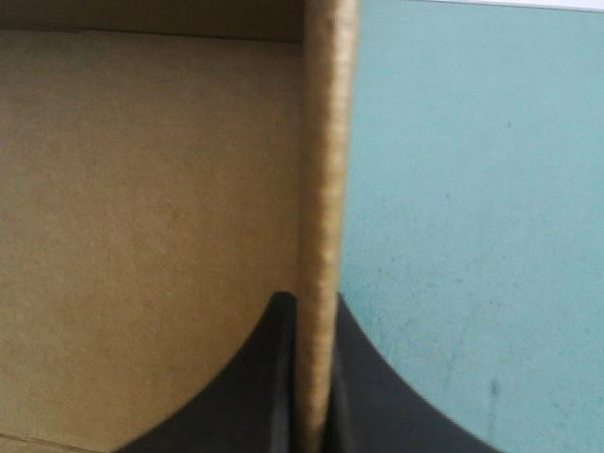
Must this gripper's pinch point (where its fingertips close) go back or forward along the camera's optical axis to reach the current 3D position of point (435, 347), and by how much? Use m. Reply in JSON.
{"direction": "forward", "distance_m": 0.211}

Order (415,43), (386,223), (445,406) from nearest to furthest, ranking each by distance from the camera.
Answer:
(445,406), (386,223), (415,43)

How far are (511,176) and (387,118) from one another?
0.113 m

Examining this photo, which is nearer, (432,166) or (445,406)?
(445,406)

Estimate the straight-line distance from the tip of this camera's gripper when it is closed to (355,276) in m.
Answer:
0.240

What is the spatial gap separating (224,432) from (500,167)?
1.213 ft

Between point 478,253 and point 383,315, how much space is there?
0.087m

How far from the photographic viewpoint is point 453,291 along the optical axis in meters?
0.348

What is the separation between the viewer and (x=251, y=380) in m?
0.079

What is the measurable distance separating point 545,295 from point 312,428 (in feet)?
1.025

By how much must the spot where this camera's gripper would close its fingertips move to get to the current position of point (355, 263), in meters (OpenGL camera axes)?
(0.041, -0.014, -0.240)

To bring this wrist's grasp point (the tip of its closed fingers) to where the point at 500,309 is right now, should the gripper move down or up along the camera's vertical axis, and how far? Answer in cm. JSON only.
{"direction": "down", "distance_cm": 4.3}

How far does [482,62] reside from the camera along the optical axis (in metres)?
0.427

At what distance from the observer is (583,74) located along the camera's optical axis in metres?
0.413

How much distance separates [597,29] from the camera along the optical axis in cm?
43.0

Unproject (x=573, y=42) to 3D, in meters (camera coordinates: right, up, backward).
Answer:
(0.247, 0.147, -0.426)

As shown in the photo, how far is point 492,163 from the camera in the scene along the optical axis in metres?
0.386

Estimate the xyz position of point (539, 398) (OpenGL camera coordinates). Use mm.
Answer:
(160, -130, -315)

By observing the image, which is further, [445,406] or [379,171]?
[379,171]

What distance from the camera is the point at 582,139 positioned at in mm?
388

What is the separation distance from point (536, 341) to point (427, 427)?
1.013ft

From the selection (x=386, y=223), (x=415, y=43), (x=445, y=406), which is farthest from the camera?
(x=415, y=43)

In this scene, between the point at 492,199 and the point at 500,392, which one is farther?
the point at 492,199

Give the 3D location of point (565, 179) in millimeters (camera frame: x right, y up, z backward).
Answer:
(211, 20, -375)

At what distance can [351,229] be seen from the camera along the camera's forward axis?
14.68 inches

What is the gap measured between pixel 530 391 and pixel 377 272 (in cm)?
12.8

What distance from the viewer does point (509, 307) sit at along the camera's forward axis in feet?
1.115
